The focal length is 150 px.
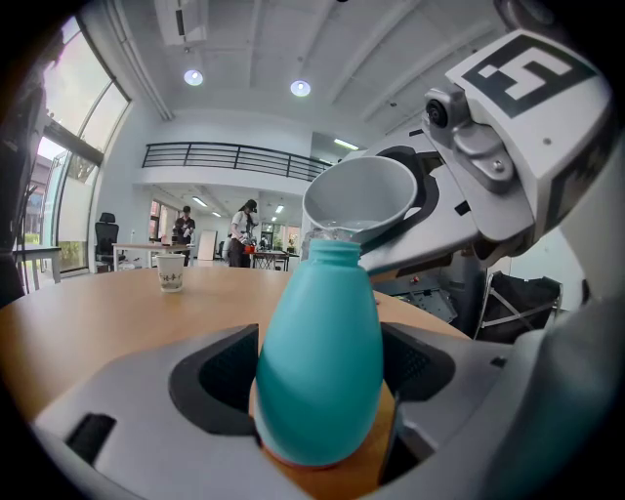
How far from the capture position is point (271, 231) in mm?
5774

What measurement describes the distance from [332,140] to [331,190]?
546.7 cm

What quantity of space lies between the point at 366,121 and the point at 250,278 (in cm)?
603.7

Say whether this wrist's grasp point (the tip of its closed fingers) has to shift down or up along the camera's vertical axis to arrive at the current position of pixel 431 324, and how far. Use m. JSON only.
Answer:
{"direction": "down", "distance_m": 0.103}

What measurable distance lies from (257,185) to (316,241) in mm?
4141

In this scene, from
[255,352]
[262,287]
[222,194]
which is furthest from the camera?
[222,194]

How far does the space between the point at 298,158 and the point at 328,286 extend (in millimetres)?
4691

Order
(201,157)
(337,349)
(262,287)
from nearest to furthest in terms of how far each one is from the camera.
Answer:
(337,349), (262,287), (201,157)

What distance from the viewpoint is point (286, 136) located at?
12.057 ft

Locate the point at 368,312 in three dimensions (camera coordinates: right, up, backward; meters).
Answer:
(0.027, -0.031, -0.070)

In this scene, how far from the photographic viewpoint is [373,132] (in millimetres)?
4039

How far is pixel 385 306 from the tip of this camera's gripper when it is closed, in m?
0.32

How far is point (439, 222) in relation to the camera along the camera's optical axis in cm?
6.3

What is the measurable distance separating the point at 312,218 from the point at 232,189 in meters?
4.61

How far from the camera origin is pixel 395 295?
555 mm

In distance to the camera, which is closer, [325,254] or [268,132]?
[325,254]

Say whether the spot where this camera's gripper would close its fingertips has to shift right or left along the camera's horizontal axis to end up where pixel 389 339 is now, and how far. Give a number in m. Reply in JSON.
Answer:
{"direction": "right", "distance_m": 0.040}

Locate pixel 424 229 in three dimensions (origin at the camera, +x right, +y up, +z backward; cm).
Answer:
(5.9, 1.2, -6.8)

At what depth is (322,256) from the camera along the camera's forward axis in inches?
2.98

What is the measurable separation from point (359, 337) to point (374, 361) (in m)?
0.02

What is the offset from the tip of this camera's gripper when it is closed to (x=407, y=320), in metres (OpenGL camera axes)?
(0.194, -0.099, -0.163)

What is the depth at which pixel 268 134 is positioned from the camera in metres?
3.51

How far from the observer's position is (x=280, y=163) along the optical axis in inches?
146.12

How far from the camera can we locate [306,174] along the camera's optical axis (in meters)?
3.95

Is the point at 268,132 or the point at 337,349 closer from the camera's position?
the point at 337,349

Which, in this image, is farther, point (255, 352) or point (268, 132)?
point (268, 132)

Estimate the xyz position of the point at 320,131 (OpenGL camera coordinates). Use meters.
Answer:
(0.182, 3.690, -3.797)
